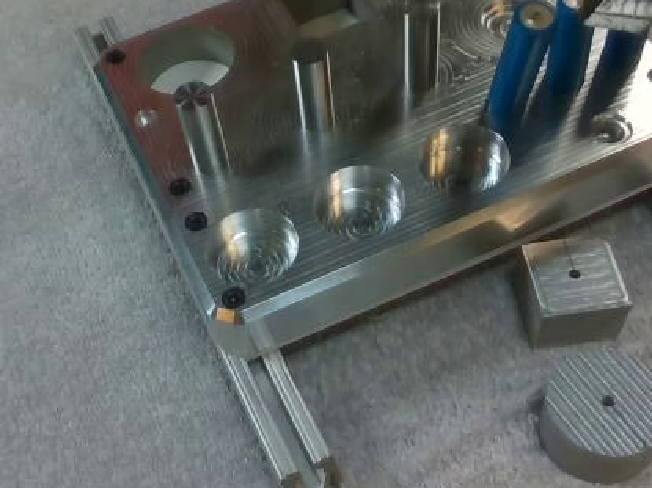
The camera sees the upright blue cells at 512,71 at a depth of forty-three centimetres.
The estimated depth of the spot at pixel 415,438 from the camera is forty-two centimetres.
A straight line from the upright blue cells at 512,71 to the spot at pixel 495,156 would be four centimetres long.
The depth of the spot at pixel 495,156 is forty-four centimetres.
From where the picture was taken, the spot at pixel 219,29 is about fifty centimetres away.
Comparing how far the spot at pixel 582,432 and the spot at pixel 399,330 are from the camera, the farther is the spot at pixel 399,330.
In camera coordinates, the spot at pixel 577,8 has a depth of forty-two centimetres.
